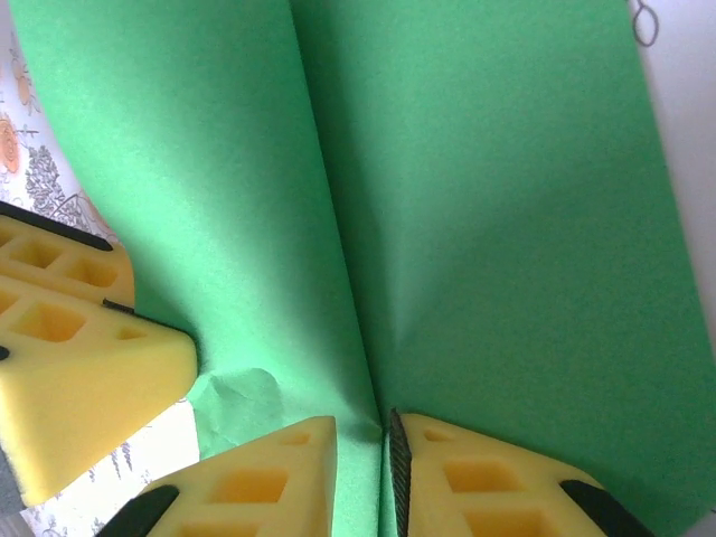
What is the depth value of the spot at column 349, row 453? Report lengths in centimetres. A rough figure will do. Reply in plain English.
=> The estimated depth of the spot at column 349, row 453 from the camera is 10 cm.
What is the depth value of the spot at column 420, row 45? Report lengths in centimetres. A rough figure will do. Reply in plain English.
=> The estimated depth of the spot at column 420, row 45 from the camera is 7 cm.
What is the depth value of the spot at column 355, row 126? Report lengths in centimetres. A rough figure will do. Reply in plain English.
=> The estimated depth of the spot at column 355, row 126 from the camera is 8 cm.
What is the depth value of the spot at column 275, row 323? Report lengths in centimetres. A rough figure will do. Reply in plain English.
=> The estimated depth of the spot at column 275, row 323 from the camera is 9 cm.
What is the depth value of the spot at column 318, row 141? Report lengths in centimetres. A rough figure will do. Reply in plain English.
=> The estimated depth of the spot at column 318, row 141 from the camera is 9 cm.
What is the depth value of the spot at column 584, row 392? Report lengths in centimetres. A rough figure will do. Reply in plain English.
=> The estimated depth of the spot at column 584, row 392 from the camera is 7 cm.
